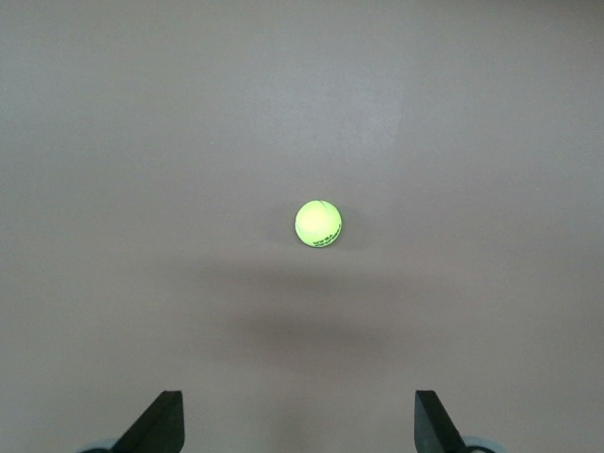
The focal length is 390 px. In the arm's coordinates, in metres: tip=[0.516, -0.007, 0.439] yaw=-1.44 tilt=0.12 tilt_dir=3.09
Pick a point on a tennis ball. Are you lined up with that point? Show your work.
Tennis ball: at (318, 222)
Where the gripper would land: (323, 236)
Error right in the image ~ -0.007 m
Error up in the image ~ 0.019 m
Image right, in the arm's axes = (cos(yaw), sin(yaw)) = (cos(-1.44), sin(-1.44)) = (0.130, -0.991)
Image up, in the arm's axes = (-sin(yaw), cos(yaw)) = (0.991, 0.130)
Move = error right * image right + error up * image up = -0.007 * (0.130, -0.991) + 0.019 * (0.991, 0.130) = (0.018, 0.009) m
New position = tip + move = (0.516, -0.007) + (0.018, 0.009) = (0.534, 0.002) m
Distance to move = sqrt(0.018**2 + 0.009**2) = 0.02012 m
Lined up (within 0.02 m)? 0.02012 >= 0.02, so no
